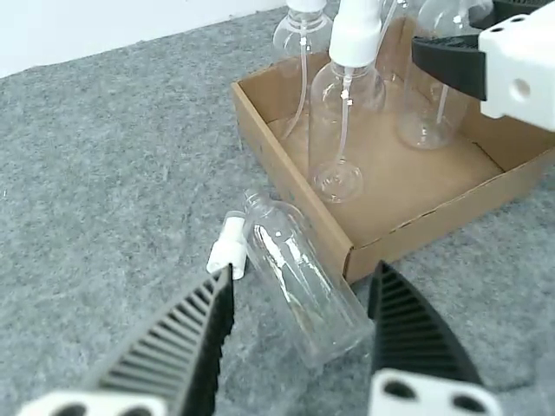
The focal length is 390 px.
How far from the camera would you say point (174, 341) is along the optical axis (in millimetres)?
91

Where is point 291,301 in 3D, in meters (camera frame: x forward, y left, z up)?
(0.228, -0.009, -0.052)

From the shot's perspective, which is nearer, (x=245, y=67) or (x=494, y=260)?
(x=494, y=260)

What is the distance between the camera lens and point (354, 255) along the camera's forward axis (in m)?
0.21

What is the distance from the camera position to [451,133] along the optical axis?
0.967 ft

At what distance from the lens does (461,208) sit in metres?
0.24

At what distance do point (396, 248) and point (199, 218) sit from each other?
0.13 metres

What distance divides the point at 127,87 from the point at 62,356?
228 millimetres

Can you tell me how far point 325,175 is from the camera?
0.27 meters

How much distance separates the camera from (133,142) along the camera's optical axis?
316mm

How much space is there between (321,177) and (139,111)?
0.564ft

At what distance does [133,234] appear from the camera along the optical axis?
0.889ft

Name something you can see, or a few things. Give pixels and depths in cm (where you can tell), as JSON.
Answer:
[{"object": "clear bottle", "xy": [298, 269]}, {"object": "cardboard box", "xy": [295, 186], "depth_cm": 23.7}]

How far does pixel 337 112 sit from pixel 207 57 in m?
0.20

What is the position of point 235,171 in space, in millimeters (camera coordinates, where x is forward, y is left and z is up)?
(294, 31, 30)

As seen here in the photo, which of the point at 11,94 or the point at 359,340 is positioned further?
the point at 11,94

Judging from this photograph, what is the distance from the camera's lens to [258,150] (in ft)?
0.91
